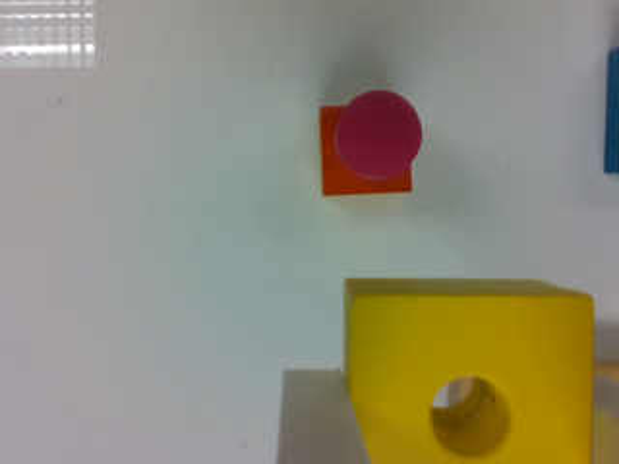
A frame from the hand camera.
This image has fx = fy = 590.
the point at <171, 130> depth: 296 millimeters
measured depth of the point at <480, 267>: 300 millimeters
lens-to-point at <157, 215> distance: 299 millimeters
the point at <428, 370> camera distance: 118 millimeters
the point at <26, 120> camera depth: 296 millimeters
